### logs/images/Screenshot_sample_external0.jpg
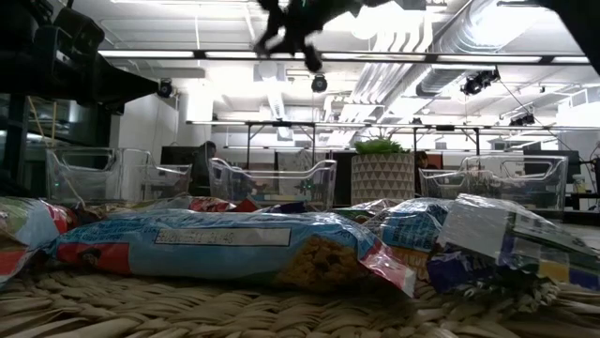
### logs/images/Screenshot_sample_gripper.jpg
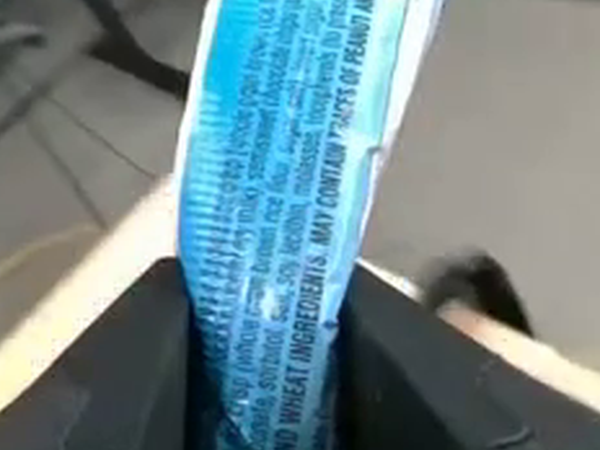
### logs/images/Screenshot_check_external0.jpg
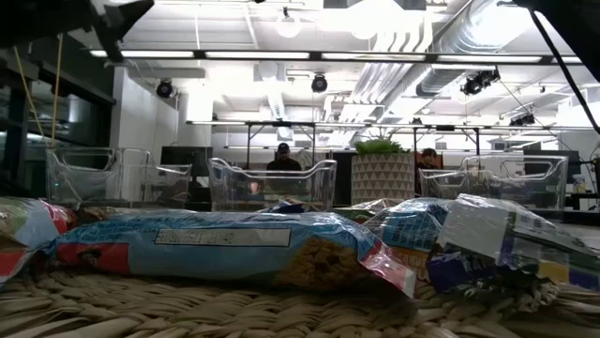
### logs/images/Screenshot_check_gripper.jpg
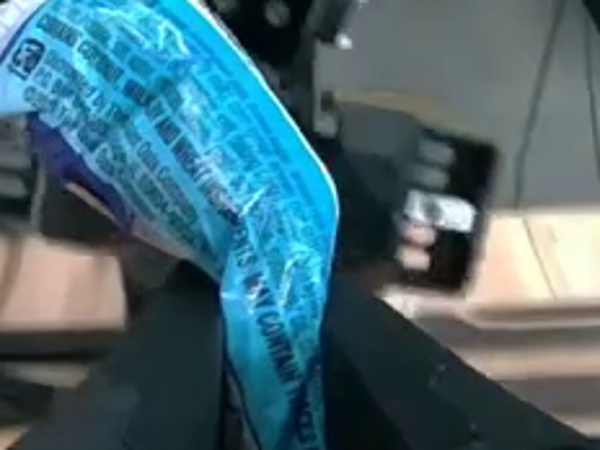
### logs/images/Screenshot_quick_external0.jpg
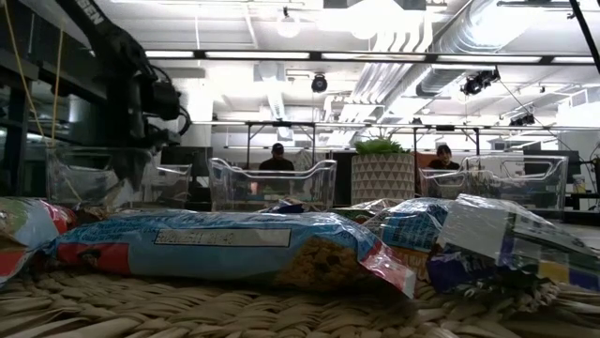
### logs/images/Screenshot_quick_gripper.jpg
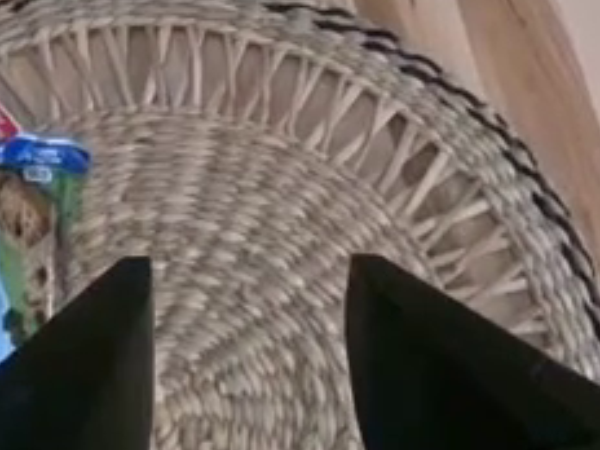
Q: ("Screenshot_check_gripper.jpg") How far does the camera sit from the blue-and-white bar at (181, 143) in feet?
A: Roughly 0.3 feet from the viewpoint.
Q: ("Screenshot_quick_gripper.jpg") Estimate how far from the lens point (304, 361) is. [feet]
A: 1.1 feet.
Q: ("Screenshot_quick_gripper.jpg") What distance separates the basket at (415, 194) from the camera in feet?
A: Around 1.2 feet.
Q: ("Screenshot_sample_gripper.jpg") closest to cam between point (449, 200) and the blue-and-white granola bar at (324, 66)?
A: The nearer one is the blue-and-white granola bar at (324, 66).
